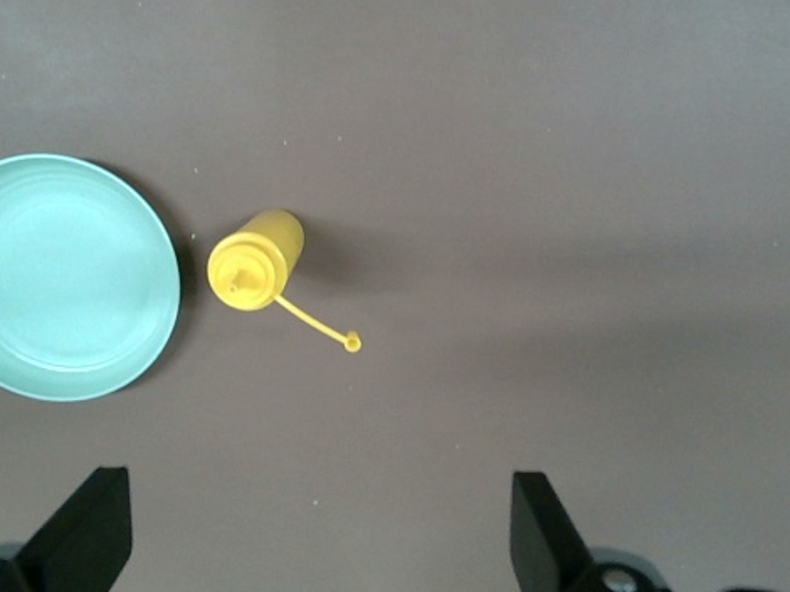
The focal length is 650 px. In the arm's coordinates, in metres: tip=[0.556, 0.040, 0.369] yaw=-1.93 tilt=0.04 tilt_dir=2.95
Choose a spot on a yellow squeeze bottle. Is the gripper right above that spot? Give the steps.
Yellow squeeze bottle: pixel (251, 263)
Spot straight below the gripper: (348, 250)
Offset right in the picture ≈ -0.054 m
Offset up in the picture ≈ 0.017 m
Picture right, in the arm's axes = (cos(yaw), sin(yaw)) = (cos(-1.93), sin(-1.93)) = (-0.352, -0.936)
Picture up, in the arm's axes = (-sin(yaw), cos(yaw)) = (0.936, -0.352)
Move = offset right · picture right + offset up · picture up = -0.054 · (-0.352, -0.936) + 0.017 · (0.936, -0.352) = (0.035, 0.045) m
Target = tip + move = (0.556, 0.040) + (0.035, 0.045) = (0.591, 0.085) m
Distance to move = √(0.035² + 0.045²) = 0.057 m
Lined up (within 0.02 m)? 0.057 ≥ 0.02, so no
